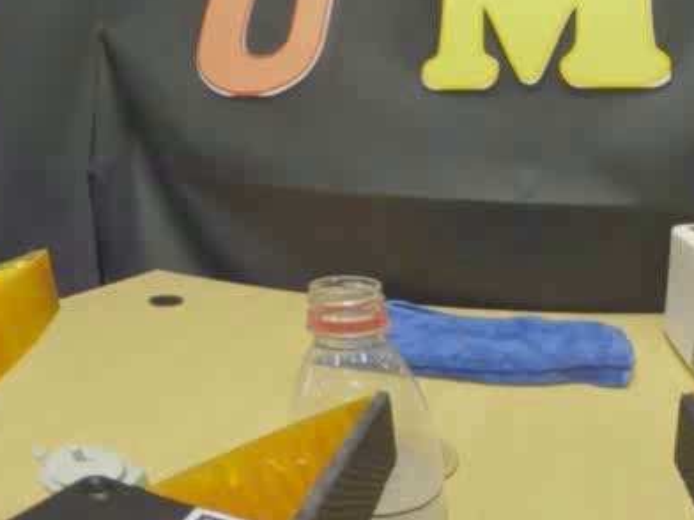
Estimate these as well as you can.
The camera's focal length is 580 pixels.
**Is the separation between the spot at pixel 613,494 and the camera under 20 cm?**
Nope.

**Is the separation between the spot at pixel 385,46 and the camera under 40 cm?**
Nope.

**Is the separation between the spot at pixel 569,48 and the camera under 30 cm?**
Nope.

**Is the separation between the spot at pixel 585,485 and the camera under 20 cm?**
Nope.

**Is the separation between the spot at pixel 604,374 and the camera under 30 cm?**
Nope.

